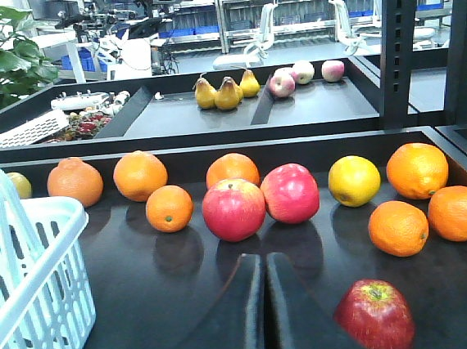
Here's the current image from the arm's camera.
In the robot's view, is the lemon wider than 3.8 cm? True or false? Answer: True
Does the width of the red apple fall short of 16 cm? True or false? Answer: True
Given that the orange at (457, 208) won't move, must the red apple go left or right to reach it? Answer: right
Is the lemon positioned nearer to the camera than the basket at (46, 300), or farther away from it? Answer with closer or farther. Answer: farther
